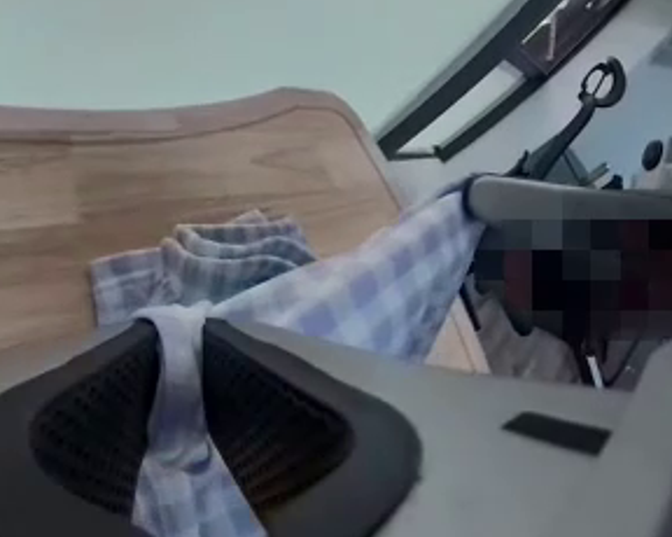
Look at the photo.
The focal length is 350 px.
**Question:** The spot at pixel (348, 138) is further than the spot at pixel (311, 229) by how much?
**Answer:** roughly 11.0 cm

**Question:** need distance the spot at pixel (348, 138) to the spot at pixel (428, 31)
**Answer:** roughly 88.4 cm

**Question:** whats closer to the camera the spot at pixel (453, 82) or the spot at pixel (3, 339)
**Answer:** the spot at pixel (3, 339)

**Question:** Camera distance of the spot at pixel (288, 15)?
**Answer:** roughly 66.9 cm

